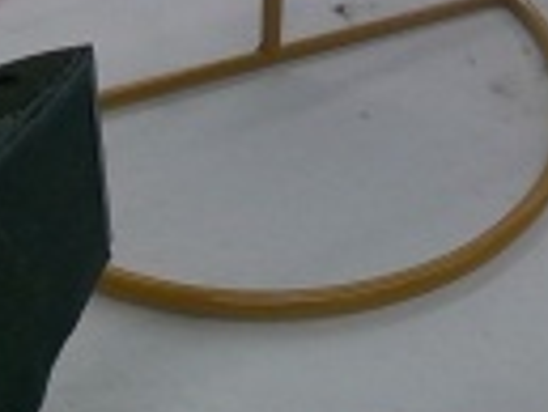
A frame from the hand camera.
Input: In this picture, how far from the camera is the spot at (31, 346)?
Output: 87 mm
Input: I'd like to know which is nearer the camera: the spot at (240, 303) or the spot at (443, 70).
Output: the spot at (240, 303)
Input: Which object, the spot at (460, 129) or the spot at (524, 397), has more distance to the camera?
Output: the spot at (460, 129)
